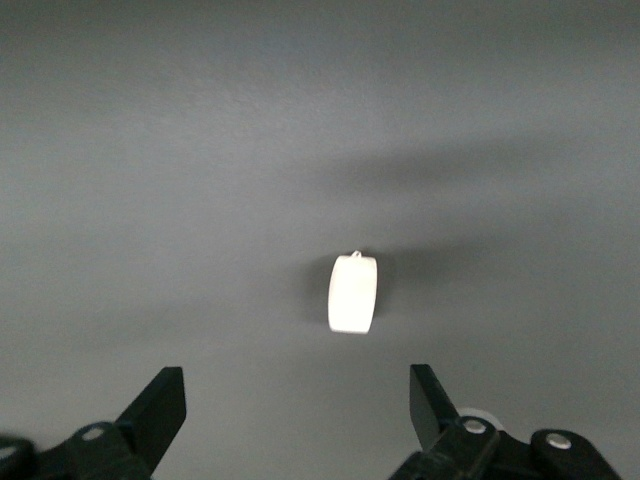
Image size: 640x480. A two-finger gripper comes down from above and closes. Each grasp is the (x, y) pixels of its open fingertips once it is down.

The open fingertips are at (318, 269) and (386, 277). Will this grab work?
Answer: Yes

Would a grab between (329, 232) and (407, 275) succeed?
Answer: No

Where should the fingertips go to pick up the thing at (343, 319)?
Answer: [[316, 283], [384, 288]]

